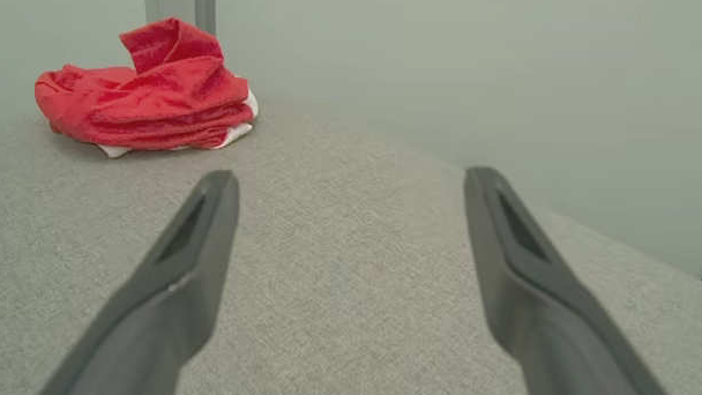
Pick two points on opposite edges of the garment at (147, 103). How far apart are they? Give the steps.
True size ≈ 12.3 cm
Endpoints: (75, 140), (225, 64)
Size in pixels = √((225 - 75)² + (140 - 64)²) = 168 px
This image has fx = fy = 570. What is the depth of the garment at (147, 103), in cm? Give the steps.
Depth = focal length · true size / size in pixels = 570 · 12.3 / 168 = 41.7 cm
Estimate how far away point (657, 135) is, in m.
0.568
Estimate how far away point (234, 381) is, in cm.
24.9
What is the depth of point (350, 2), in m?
0.799
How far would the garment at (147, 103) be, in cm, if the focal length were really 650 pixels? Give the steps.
Depth = focal length · true size / size in pixels = 650 · 12.3 / 168 = 47.6 cm
